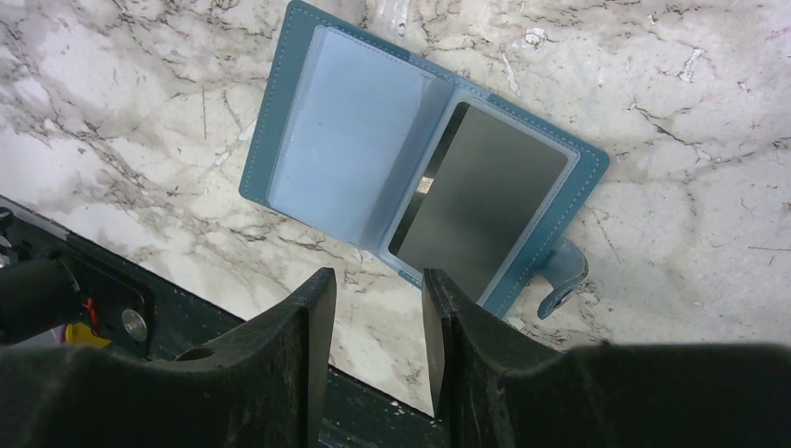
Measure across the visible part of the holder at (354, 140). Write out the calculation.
Real size: about 16.5 cm
Edge pixels: (263, 98), (575, 246)
Apparent size = sqrt((575 - 263)^2 + (246 - 98)^2) = 345 px
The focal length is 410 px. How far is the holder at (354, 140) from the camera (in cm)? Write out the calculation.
Depth = focal length * real size / apparent size = 410 * 16.5 / 345 = 19.6 cm
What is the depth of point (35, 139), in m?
0.334
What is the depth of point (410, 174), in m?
0.195
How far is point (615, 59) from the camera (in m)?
0.159
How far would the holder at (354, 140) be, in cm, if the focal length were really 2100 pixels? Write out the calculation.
Depth = focal length * real size / apparent size = 2100 * 16.5 / 345 = 100.4 cm
